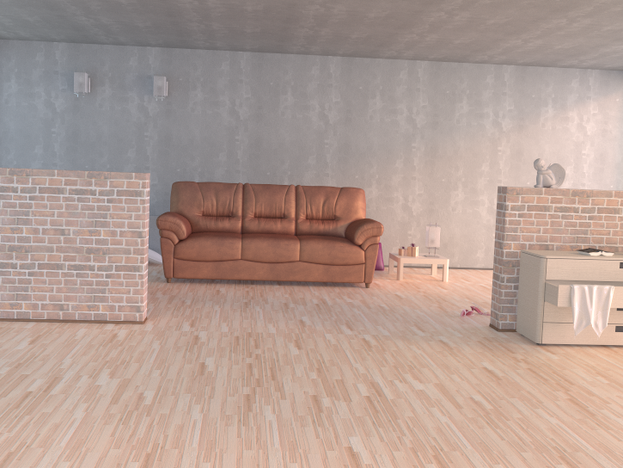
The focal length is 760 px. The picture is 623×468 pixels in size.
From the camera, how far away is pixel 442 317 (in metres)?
6.04

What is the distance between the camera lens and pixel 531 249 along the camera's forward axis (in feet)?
18.2

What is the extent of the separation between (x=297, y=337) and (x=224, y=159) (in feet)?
13.8

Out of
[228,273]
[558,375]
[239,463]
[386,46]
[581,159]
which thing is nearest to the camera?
[239,463]

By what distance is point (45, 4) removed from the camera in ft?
21.6

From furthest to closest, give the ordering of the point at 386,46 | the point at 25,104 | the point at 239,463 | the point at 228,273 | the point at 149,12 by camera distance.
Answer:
the point at 25,104 > the point at 386,46 > the point at 228,273 > the point at 149,12 > the point at 239,463

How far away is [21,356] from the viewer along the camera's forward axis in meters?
4.34

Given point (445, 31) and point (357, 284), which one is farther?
point (357, 284)

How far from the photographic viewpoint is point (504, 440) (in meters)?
3.28

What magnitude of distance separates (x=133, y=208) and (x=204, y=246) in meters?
1.99

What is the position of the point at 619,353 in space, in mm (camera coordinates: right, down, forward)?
(2023, 783, 5041)

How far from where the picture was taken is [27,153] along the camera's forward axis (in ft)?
28.6

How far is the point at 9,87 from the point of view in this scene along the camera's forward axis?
8633 millimetres

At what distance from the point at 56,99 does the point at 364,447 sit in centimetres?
683

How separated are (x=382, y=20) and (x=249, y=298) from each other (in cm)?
272

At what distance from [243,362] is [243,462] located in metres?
1.50

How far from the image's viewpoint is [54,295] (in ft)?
17.3

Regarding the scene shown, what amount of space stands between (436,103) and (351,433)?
6.42 meters

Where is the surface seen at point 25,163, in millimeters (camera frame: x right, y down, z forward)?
(-3291, -805, 8724)

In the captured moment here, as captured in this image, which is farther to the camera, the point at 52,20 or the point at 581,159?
the point at 581,159

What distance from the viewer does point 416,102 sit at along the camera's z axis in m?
9.06

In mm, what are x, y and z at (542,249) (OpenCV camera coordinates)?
(1683, 116, 5566)

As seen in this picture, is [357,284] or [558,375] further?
[357,284]
